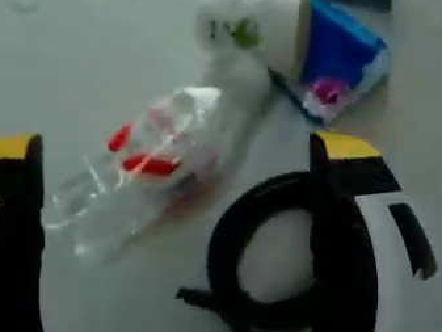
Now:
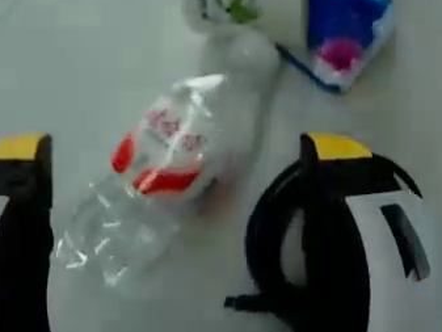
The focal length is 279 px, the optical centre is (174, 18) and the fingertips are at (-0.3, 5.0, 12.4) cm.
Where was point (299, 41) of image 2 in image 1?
[292, 72]
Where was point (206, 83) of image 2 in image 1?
[202, 93]
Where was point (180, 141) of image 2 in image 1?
[171, 136]
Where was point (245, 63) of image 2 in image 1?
[240, 83]
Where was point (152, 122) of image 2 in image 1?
[150, 116]
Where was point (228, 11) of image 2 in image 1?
[233, 35]
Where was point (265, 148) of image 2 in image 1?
[247, 160]
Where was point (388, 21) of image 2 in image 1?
[380, 66]
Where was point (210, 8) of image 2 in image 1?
[218, 30]
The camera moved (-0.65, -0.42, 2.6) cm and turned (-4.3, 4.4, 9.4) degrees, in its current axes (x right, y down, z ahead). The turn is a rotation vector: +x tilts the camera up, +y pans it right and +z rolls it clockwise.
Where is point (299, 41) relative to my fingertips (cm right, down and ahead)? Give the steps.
Match in image 1: (292, 72)
Lens distortion: large, but it has little effect on this depth
With the camera's turn undone = (292, 72) rotated by (4.3, -4.4, -9.4) degrees = (272, 32)
Disparity in x = 272 - 299 = -27 px
Pixels from centre = 272 - 174 = 98 px
Depth = (focal length · move right - pixels from centre · move ahead) / disparity = (279 · (-0.65) - 98 · 2.6) / (-27) = (-181.35 - 254.8) / (-27) = -436.15 / (-27) = 16.2 cm
Right of the camera ≈ 7.8 cm
Down from the camera ≈ 1.4 cm
Offset = (right, down, depth) - fingertips = (7.8, 1.4, 16.2) - (-0.3, 5.0, 12.4) = (8.1, -3.6, 3.8) cm
Between the fingers? no
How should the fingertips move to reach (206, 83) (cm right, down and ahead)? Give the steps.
Match in image 1: (202, 93)
Lens distortion: small
With the camera's turn undone = (202, 93) rotated by (4.3, -4.4, -9.4) degrees = (190, 67)
Disparity in x = 190 - 206 = -16 px
Pixels from centre = 190 - 174 = 16 px
Depth = (focal length · move right - pixels from centre · move ahead) / disparity = (279 · (-0.65) - 16 · 2.6) / (-16) = (-181.35 - 41.6) / (-16) = -222.95 / (-16) = 13.9 cm
Right of the camera = (x - centre x) · depth / focal length = (206 - 174) · 13.9 / 279 = 1.6 cm
Down from the camera = (y - centre y) · depth / focal length = (83 - 18) · 13.9 / 279 = 3.2 cm
Offset = (right, down, depth) - fingertips = (1.6, 3.2, 13.9) - (-0.3, 5.0, 12.4) = (1.9, -1.8, 1.5) cm
Between the fingers? maybe
